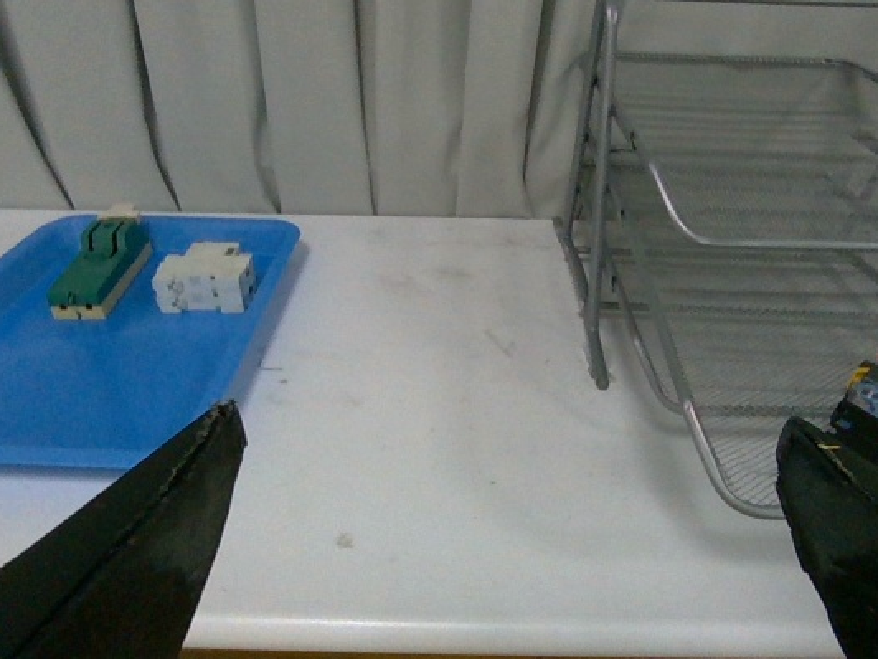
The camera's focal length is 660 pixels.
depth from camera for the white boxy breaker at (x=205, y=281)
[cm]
Close to 57 centimetres.
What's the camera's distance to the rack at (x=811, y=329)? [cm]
About 57 centimetres.
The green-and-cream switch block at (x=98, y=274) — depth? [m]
The depth is 0.58 metres.
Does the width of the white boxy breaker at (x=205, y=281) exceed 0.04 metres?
Yes.
